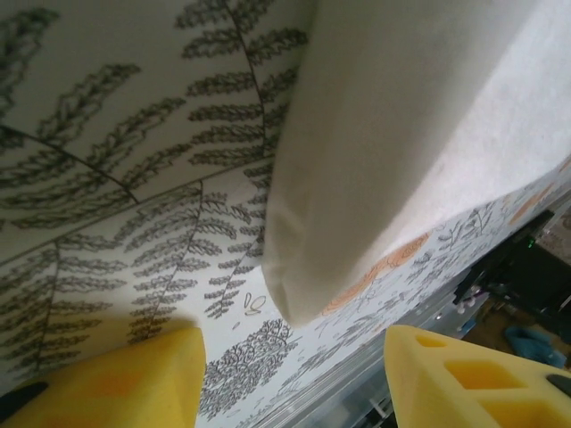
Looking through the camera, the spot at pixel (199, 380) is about 3.4 in away.
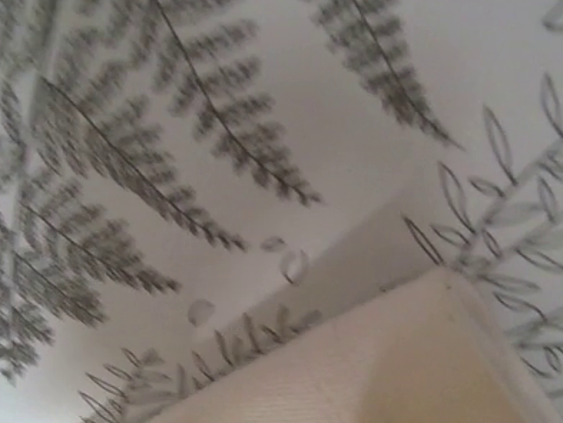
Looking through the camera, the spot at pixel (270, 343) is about 3.3 in away.
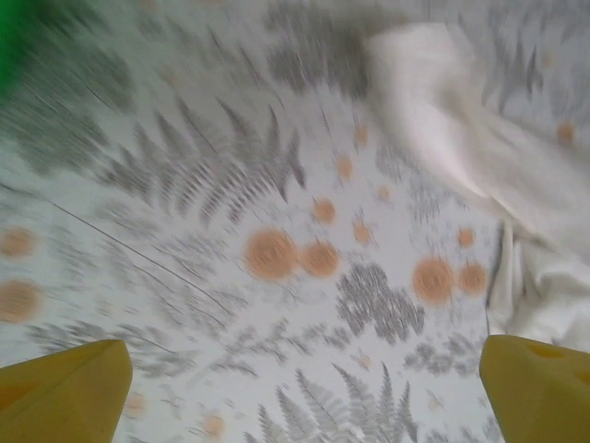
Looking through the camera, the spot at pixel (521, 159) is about 14.0 in away.
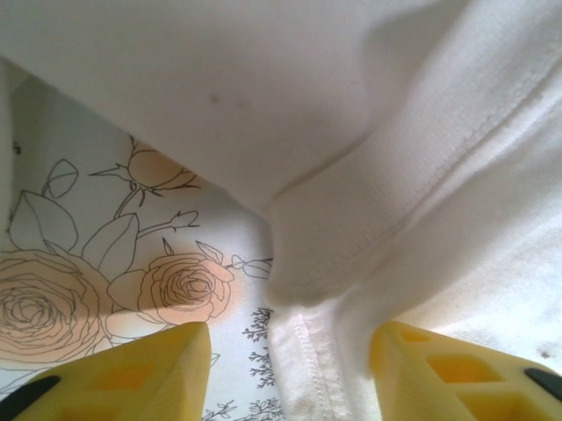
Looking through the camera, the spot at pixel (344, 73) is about 3.3 in away.
